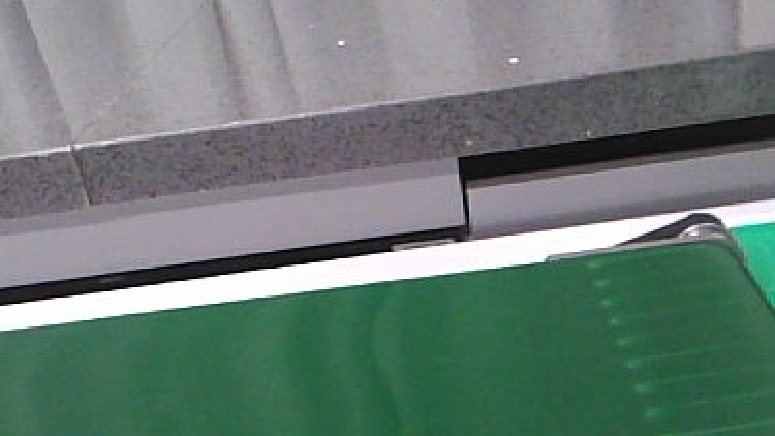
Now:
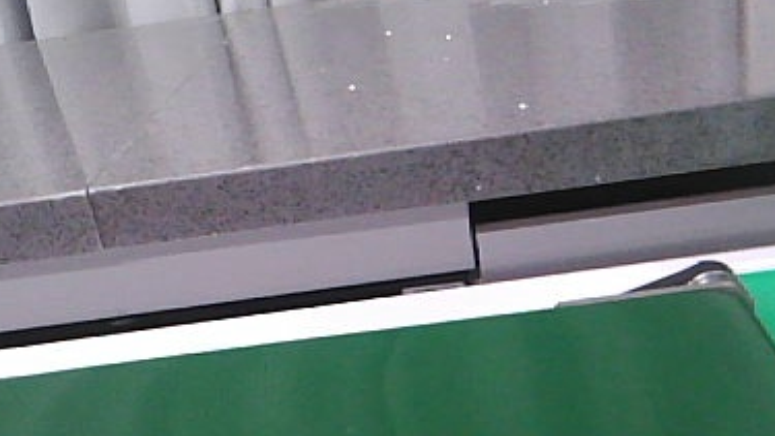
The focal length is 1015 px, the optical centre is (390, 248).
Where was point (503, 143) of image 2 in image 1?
[493, 98]
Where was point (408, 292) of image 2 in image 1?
[397, 248]
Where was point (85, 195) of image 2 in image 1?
[71, 151]
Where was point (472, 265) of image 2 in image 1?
[462, 221]
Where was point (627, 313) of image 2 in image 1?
[617, 265]
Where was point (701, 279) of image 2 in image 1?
[692, 232]
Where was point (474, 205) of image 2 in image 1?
[464, 160]
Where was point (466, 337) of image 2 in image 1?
[456, 290]
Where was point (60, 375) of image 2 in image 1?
[49, 329]
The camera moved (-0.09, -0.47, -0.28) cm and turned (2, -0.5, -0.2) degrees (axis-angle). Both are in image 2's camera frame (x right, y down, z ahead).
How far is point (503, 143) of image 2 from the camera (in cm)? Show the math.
In image 1: (493, 98)
Lens distortion: small
Without the rotation = (493, 98) rotated by (-2, 0.5, 0.2) degrees = (502, 134)
Parallax in y = 134 - 143 = -9 px, too small to triangulate
Depth ≈ 58.7 cm
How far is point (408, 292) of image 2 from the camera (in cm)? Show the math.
In image 1: (397, 248)
Lens distortion: small
Without the rotation = (397, 248) rotated by (-2, 0.5, 0.2) degrees = (406, 283)
Parallax in y = 283 - 292 = -9 px, too small to triangulate
Depth ≈ 64.0 cm
